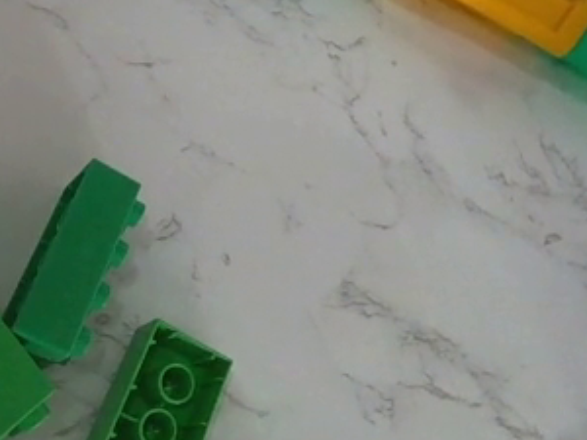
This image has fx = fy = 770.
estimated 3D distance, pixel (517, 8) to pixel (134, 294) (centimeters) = 26.1
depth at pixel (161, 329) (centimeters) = 25.9
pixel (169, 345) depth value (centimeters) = 26.5
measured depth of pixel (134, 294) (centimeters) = 27.9
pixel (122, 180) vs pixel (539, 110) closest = pixel (122, 180)
